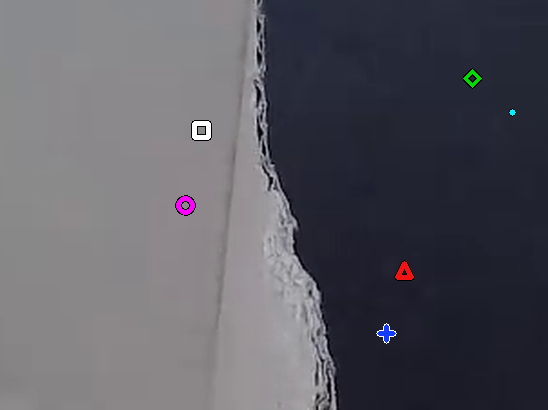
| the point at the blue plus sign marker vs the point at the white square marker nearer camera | the point at the white square marker |
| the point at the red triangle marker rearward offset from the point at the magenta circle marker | 5 inches |
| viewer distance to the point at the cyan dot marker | 12 inches |
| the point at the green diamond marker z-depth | 13 inches |
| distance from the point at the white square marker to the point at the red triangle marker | 6 inches |
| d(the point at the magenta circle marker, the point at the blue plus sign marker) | 5 inches |
